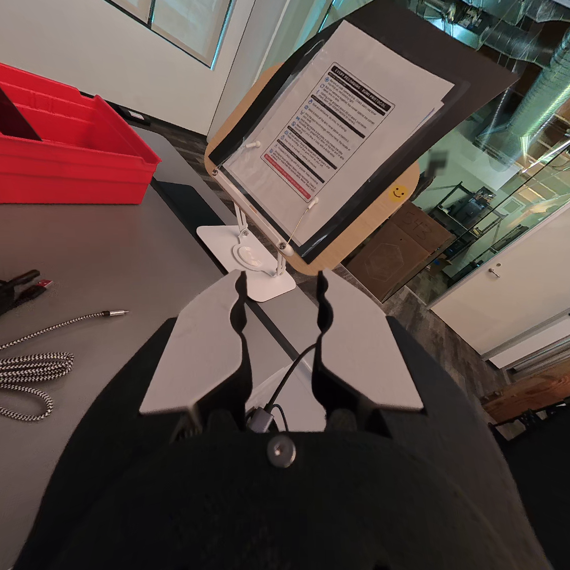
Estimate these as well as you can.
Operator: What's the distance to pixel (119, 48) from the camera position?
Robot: 2134 millimeters.
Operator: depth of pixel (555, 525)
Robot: 511 millimeters.
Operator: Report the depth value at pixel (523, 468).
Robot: 525 millimeters.
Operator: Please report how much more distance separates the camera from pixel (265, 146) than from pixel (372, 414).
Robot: 352 millimeters.
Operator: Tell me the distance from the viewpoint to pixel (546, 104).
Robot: 3327 millimeters.
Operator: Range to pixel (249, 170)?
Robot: 420 millimeters.
